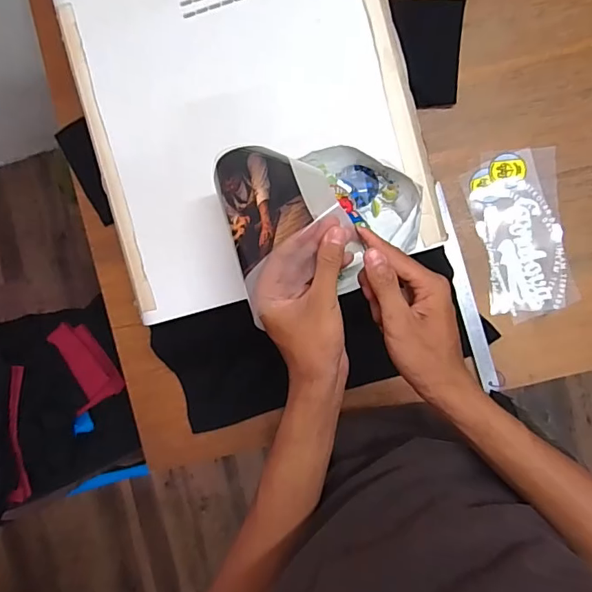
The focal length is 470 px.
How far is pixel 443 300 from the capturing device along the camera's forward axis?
37.5 centimetres

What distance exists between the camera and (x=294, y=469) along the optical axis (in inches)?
15.15

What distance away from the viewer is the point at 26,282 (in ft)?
5.497

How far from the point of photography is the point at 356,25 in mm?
587

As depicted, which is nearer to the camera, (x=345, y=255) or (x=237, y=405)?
(x=345, y=255)

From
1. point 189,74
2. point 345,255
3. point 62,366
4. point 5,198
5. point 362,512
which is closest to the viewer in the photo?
point 362,512

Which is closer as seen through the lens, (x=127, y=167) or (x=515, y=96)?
(x=127, y=167)

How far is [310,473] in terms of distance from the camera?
0.391 meters

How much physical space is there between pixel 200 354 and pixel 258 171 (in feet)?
1.226

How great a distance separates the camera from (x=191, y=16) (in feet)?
1.981

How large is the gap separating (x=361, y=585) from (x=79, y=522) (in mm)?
1682

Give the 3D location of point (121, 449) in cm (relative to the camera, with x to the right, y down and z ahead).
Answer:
(-38.3, 33.8, 103.2)

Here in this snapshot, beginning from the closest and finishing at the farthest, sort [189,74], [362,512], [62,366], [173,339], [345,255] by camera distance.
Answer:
[362,512] < [345,255] < [189,74] < [173,339] < [62,366]

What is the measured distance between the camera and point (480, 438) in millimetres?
367

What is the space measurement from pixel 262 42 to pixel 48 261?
4.540ft

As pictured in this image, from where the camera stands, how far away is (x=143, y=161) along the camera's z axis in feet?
1.982

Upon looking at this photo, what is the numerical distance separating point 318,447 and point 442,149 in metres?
0.537

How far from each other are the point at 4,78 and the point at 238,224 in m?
1.613

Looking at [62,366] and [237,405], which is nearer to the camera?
[237,405]

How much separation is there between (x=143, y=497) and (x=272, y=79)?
146.3 cm

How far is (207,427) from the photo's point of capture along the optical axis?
0.759m

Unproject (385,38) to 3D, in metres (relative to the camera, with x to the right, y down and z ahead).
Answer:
(0.107, -0.310, 0.583)

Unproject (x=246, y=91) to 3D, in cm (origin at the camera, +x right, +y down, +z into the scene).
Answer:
(-6.3, -25.6, 60.2)
